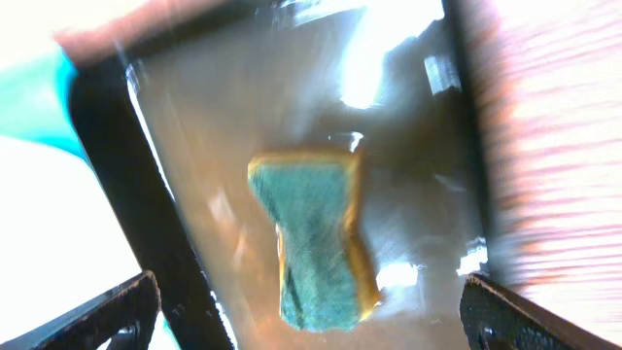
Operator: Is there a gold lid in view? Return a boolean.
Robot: False
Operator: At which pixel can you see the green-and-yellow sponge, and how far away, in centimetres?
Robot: [316, 243], 15.6 cm
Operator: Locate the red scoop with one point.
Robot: No red scoop in view, so I can't say.
